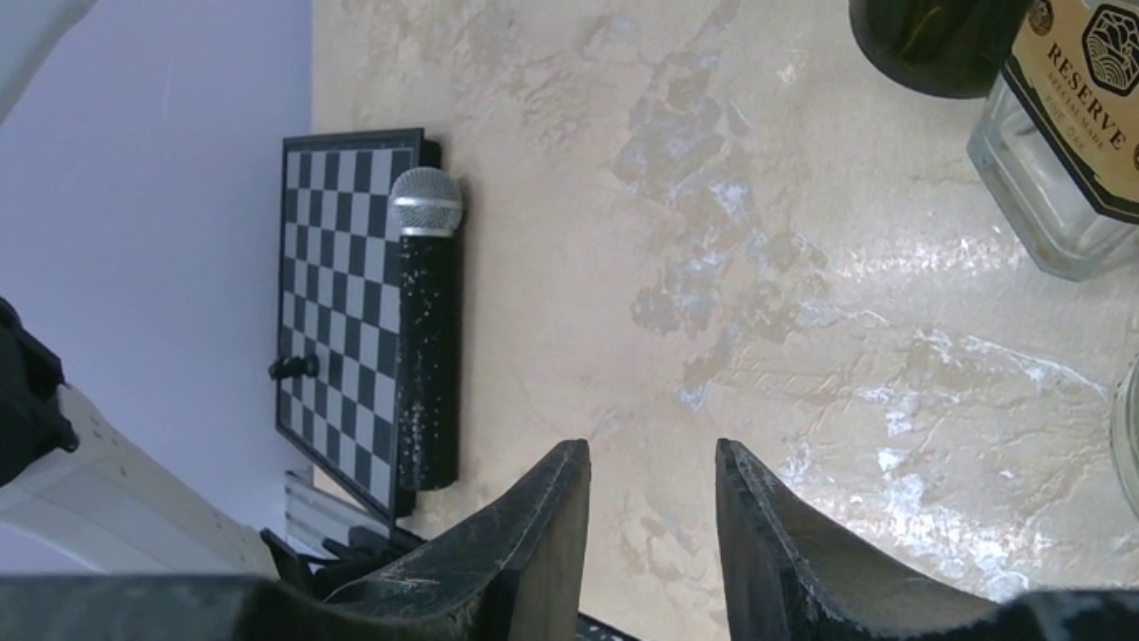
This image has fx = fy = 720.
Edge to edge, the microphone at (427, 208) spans 4.3 centimetres.
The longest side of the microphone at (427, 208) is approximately 22.9 centimetres.
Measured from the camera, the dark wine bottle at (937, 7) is 20.4 centimetres away.
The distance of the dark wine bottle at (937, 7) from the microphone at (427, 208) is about 37.5 centimetres.
